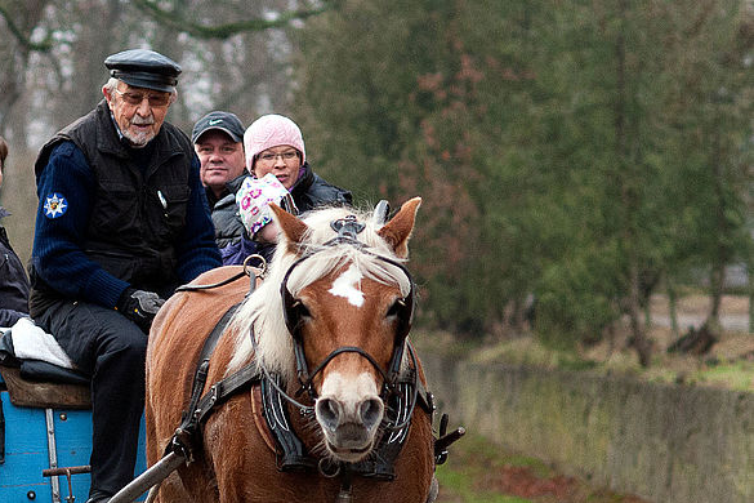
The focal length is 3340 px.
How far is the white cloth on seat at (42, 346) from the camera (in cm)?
1341.4
